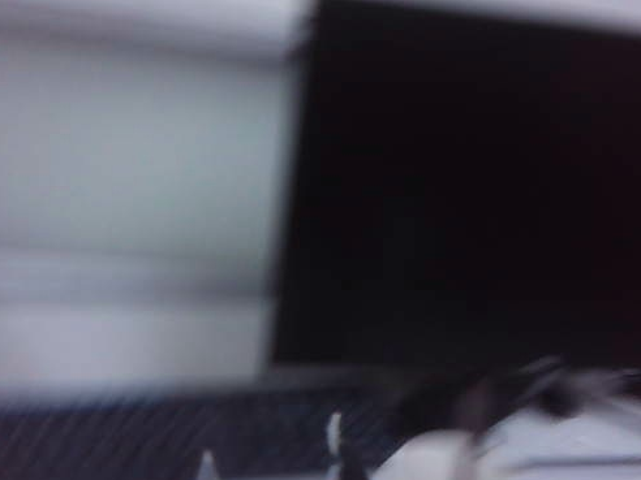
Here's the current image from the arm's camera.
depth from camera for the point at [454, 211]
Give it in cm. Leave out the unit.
51.7

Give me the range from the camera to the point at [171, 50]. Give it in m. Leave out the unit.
0.620

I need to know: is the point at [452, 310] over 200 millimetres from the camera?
yes

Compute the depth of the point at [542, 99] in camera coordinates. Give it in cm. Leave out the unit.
49.8

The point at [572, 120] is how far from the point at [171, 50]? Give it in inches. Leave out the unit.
15.8

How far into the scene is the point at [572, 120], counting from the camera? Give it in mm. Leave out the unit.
509

